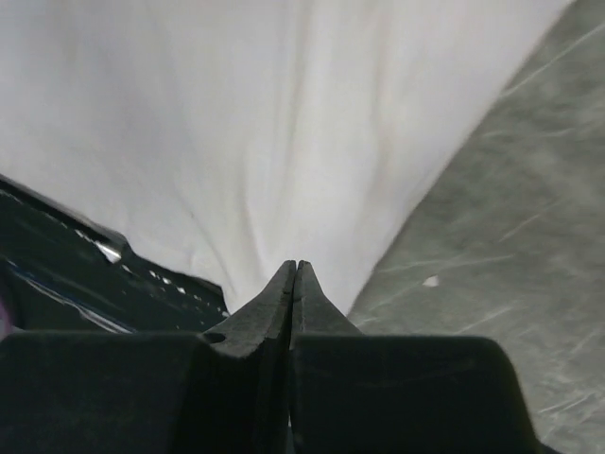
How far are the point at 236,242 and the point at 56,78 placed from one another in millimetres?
151

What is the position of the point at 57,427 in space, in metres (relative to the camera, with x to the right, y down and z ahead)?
(-0.020, 0.016, 0.029)

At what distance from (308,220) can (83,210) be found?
0.17 m

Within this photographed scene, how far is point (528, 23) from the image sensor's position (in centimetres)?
18.8

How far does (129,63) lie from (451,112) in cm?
19.0

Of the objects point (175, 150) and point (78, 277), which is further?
point (78, 277)

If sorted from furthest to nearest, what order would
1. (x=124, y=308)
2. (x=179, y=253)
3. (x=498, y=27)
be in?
(x=124, y=308) > (x=179, y=253) > (x=498, y=27)

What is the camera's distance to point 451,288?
0.26 metres

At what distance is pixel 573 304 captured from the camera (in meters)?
0.25

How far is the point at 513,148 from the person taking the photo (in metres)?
0.21

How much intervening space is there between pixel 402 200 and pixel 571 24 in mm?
123

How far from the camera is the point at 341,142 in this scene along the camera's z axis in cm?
21.7

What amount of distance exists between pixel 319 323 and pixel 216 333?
23 millimetres

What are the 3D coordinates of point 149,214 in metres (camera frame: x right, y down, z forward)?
(-0.111, -0.007, 0.257)

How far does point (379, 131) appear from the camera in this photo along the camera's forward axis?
214 millimetres

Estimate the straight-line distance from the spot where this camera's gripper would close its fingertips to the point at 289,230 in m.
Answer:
0.09

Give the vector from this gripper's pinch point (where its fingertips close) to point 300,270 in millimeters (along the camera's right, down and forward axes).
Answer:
(2, -3, -18)

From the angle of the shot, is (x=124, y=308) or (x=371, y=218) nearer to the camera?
(x=371, y=218)

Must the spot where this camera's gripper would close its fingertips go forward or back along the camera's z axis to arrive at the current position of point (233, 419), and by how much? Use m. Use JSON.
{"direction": "back", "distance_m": 0.100}

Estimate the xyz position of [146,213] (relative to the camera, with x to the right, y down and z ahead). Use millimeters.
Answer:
(-113, -8, 257)

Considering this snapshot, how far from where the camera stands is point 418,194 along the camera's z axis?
224mm

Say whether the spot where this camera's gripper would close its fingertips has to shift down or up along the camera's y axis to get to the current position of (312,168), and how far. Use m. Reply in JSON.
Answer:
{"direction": "up", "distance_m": 0.052}

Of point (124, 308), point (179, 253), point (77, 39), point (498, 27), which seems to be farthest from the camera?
point (124, 308)

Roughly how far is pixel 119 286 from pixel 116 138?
0.384 ft

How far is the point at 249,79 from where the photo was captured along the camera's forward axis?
21.4cm

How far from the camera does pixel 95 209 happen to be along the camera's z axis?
265mm

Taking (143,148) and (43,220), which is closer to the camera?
(143,148)
